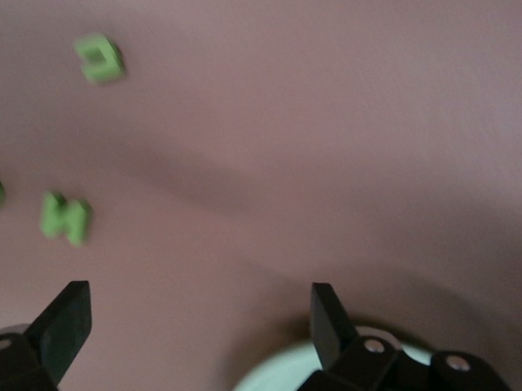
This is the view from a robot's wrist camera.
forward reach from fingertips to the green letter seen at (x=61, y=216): 0.104 metres
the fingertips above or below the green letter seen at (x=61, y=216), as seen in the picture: Below
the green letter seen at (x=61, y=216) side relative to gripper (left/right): Left
